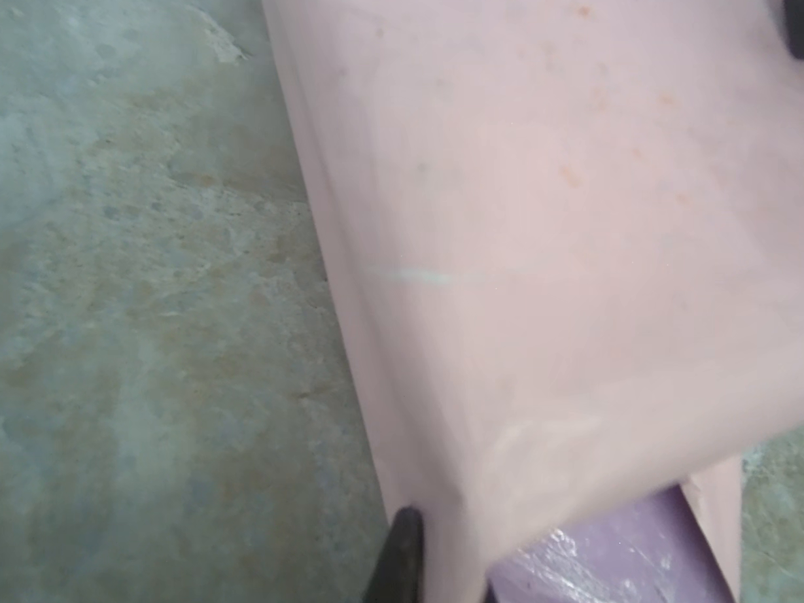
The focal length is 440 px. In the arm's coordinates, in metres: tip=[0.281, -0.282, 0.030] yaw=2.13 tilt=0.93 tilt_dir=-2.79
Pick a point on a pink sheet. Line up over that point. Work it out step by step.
Pink sheet: pixel (659, 237)
Where the gripper would land: (408, 527)
Error right in the image: about 0.016 m
Error up in the image: about 0.037 m
Image right, in the arm's axes = (cos(yaw), sin(yaw)) = (cos(2.13), sin(2.13)) = (-0.531, 0.848)
Image up, in the arm's axes = (-sin(yaw), cos(yaw)) = (-0.848, -0.531)
Move = error right * image right + error up * image up = 0.016 * (-0.531, 0.848) + 0.037 * (-0.848, -0.531) = (-0.040, -0.006) m
Goal = tip + move = (0.281, -0.282) + (-0.040, -0.006) = (0.241, -0.288) m
Distance to move = sqrt((-0.040)^2 + (-0.006)^2) = 0.040 m
Lined up already (within 0.02 m)? 0.040 >= 0.02, so no
